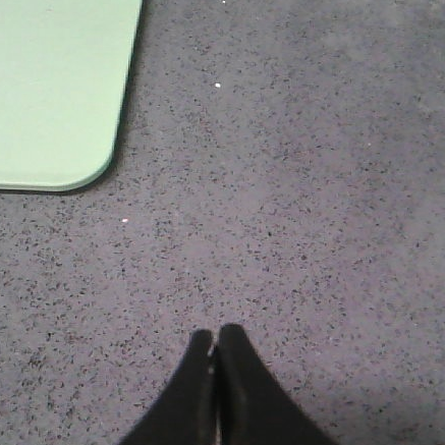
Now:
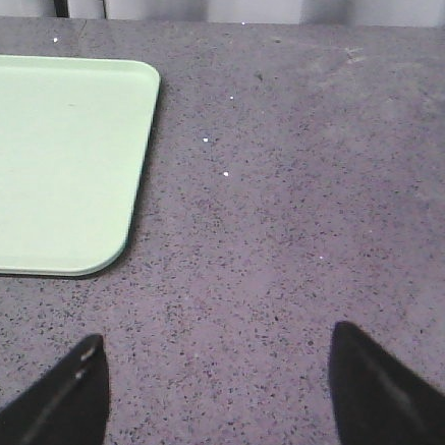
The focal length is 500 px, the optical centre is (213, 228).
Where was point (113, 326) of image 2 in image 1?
[101, 242]
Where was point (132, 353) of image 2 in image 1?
[122, 269]
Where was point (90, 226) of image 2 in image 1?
[73, 140]
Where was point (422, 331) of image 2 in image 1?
[418, 245]
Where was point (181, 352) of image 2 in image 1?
[172, 268]
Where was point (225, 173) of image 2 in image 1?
[217, 84]
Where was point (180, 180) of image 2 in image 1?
[169, 92]
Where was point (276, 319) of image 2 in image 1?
[269, 234]
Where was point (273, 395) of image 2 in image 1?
[265, 308]
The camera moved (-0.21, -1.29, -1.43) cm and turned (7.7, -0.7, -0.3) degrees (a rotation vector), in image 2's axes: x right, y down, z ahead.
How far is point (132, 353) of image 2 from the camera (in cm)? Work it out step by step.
Match in image 1: (122, 269)
Lens distortion: small
Corrected for the turn = (122, 269) rotated by (-7.7, 0.7, 0.3) degrees = (126, 337)
Shift in y = 337 - 353 = -16 px
Pixels from centre = 337 - 228 = 109 px
Depth = (focal length * move down - pixels from centre * move ahead) / shift = (500 * (-1.29) - 109 * (-1.43)) / (-16) = (-645 - (-155.87)) / (-16) = -489.13 / (-16) = 30.6 cm
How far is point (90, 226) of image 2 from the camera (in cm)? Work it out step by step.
Match in image 1: (73, 140)
Lens distortion: small
Corrected for the turn = (73, 140) rotated by (-7.7, 0.7, 0.3) degrees = (82, 208)
Shift in y = 208 - 226 = -18 px
Pixels from centre = 208 - 228 = -20 px
Depth = (focal length * move down - pixels from centre * move ahead) / shift = (500 * (-1.29) - (-20) * (-1.43)) / (-18) = (-645 - 28.6) / (-18) = -673.6 / (-18) = 37.4 cm
